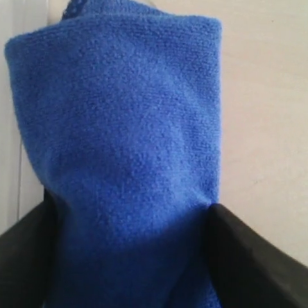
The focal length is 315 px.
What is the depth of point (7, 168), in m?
0.14
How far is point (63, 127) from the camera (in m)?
0.10
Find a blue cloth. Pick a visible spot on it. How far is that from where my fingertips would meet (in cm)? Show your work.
Where the fingertips would meet: at (133, 224), depth ≈ 12.0 cm
Blue cloth: at (117, 109), depth ≈ 10.6 cm
Ahead = object depth − fingertip depth = 10.6 − 12.0 = -1.4 cm
Right of the fingertips ≈ -0.5 cm
Down from the fingertips ≈ -4.2 cm
Straight-line distance = √(ahead² + right² + down²) = √((-1.4)² + (-0.5)² + (-4.2)²) = 4.5 cm
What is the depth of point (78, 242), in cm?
9.8
